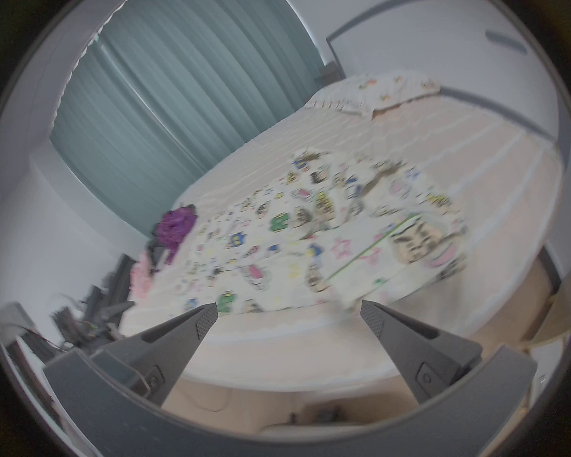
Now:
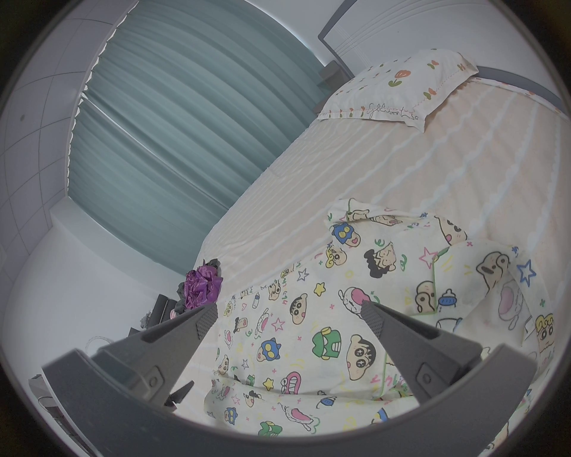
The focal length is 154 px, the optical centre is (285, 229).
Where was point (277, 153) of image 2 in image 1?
[262, 128]
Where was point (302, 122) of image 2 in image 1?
[292, 107]
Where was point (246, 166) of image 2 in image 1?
[231, 135]
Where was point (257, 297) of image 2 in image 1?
[230, 213]
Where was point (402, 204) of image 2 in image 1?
[340, 152]
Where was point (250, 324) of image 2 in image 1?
[222, 231]
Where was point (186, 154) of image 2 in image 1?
[178, 113]
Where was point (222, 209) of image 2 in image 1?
[199, 171]
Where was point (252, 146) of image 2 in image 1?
[241, 118]
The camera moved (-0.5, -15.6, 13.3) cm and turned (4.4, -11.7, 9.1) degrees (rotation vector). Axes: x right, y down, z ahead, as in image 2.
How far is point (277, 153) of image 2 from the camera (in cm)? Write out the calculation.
Same point in image 1: (262, 128)
Lens distortion: too large to triangulate
Depth by eye ≈ 133.1 cm
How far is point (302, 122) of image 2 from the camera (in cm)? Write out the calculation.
Same point in image 1: (292, 107)
Lens distortion: too large to triangulate
Depth by eye ≈ 120.2 cm
